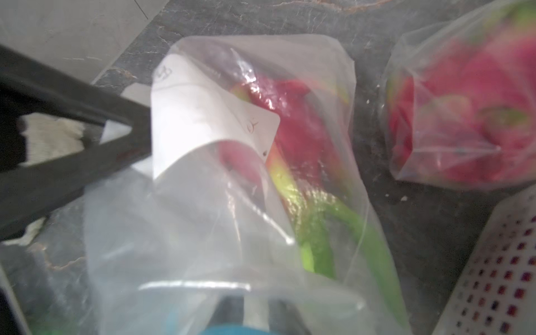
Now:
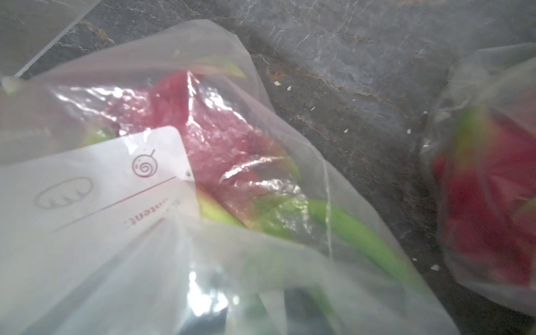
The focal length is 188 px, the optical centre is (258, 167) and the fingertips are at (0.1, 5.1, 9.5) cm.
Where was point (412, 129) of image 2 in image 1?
[370, 99]
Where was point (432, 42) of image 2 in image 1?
[375, 36]
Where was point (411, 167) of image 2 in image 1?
[373, 127]
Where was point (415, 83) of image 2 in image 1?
[367, 66]
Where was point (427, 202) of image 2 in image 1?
[387, 149]
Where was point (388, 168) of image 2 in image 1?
[356, 131]
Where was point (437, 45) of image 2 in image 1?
[379, 37]
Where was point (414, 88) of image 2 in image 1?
[367, 70]
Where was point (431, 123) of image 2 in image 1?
[381, 92]
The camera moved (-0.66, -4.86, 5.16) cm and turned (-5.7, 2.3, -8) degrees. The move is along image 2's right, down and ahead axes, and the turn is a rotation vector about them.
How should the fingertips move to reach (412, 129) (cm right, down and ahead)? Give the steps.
Match in image 1: (370, 99)
Lens distortion: small
Corrected for the turn = (370, 99) rotated by (5.7, -2.3, 8) degrees = (374, 95)
Disparity in x = 374 − 412 = -38 px
Pixels from centre = 374 − 258 = 116 px
Depth = (focal length × move right − pixels from centre × move ahead) ÷ disparity = (188 × (-0.66) − 116 × 5.16) ÷ (-38) = (-124.08 − 598.56) ÷ (-38) = -722.64 ÷ (-38) = 19.0 cm
Right of the camera ≈ 15.7 cm
Down from the camera ≈ -3.7 cm
From the fingertips = (right, down, depth) − fingertips = (15.7, -3.7, 19.0) − (0.1, 5.1, 9.5) = (15.6, -8.8, 9.5) cm
Would the fingertips close on that exact spot? no
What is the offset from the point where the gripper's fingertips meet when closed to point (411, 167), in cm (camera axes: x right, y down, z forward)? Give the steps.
Match in image 1: (373, 127)
Lens distortion: small, but non-square pixels can throw off triangulation
Depth ≈ 17.5 cm
Right of the camera = (x − centre x) × depth ÷ focal length = (411 − 258) × 17.5 ÷ 188 = 14.2 cm
Down from the camera = (y − centre y) × depth ÷ focal length = (167 − 167) × 17.5 ÷ 188 = 0.0 cm
From the fingertips = (right, down, depth) − fingertips = (14.2, 0.0, 17.5) − (0.1, 5.1, 9.5) = (14.1, -5.1, 8.0) cm
Would the fingertips close on that exact spot? no
